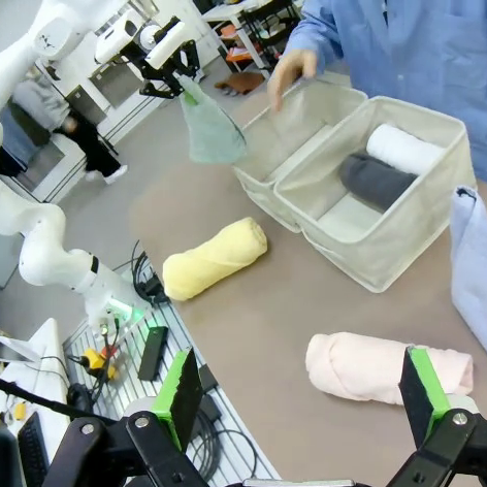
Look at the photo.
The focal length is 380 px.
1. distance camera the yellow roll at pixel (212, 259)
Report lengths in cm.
Roughly 71.1 centimeters from the viewpoint.
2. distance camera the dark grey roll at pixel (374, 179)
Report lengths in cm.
Roughly 63.4 centimeters from the viewpoint.
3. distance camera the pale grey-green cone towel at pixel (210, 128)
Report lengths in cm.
Roughly 65.4 centimeters from the viewpoint.
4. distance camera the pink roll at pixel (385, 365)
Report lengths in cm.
Roughly 45.1 centimeters from the viewpoint.
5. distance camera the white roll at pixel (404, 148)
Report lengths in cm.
Roughly 61.0 centimeters from the viewpoint.
